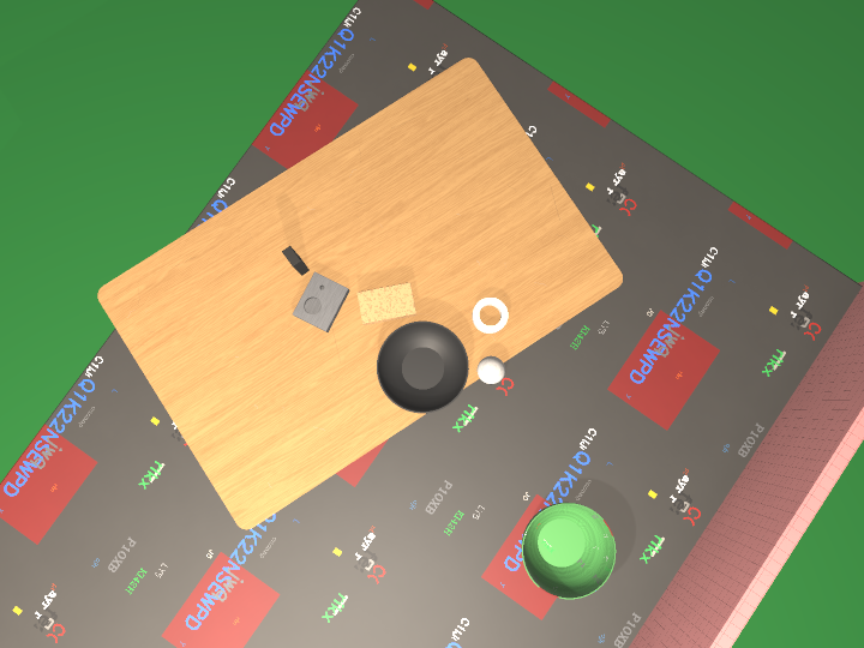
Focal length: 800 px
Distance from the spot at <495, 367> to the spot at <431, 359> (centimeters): 9.7
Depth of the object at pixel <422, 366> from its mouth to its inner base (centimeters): 4.0
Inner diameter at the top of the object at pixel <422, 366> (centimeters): 12.4
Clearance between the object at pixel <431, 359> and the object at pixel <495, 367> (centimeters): 1.6
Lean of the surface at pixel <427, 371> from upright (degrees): 90
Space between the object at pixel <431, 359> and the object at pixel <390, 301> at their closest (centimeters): 1.4
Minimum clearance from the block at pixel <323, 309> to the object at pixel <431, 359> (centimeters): 8.4
